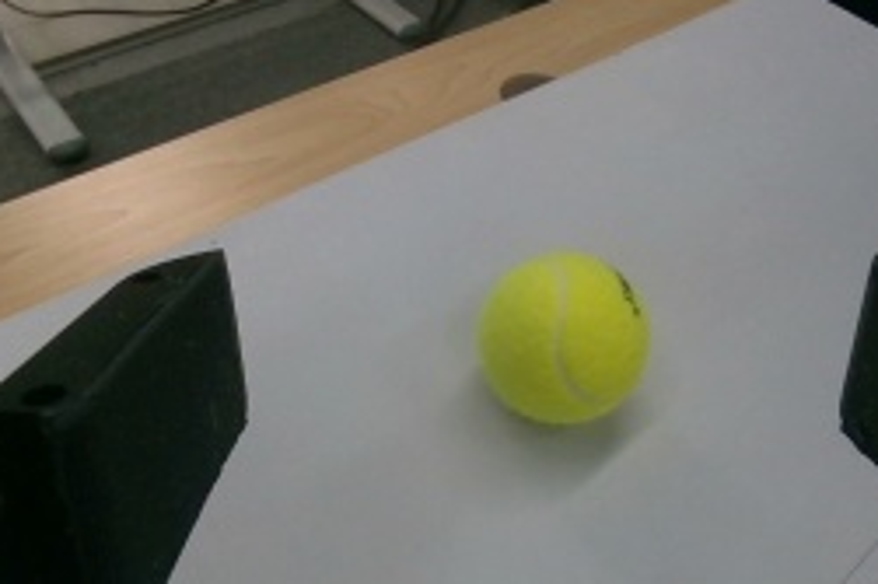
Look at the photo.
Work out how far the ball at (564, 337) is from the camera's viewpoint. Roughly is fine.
11 in
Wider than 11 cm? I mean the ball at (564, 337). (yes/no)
no
